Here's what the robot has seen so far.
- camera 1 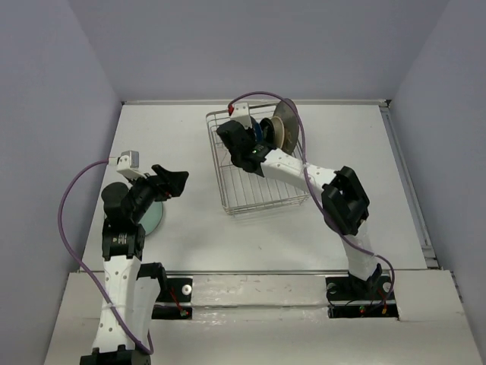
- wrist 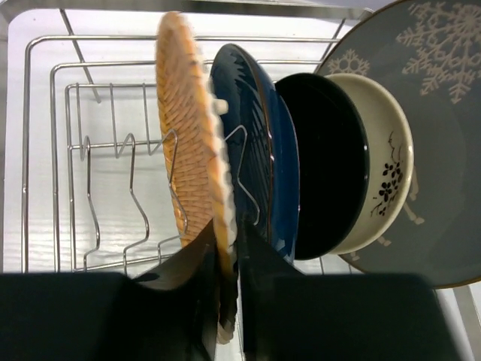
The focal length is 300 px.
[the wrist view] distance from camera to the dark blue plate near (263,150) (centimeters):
16.7
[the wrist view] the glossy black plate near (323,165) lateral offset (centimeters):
right by 6.4
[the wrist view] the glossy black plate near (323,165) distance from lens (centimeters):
21.1
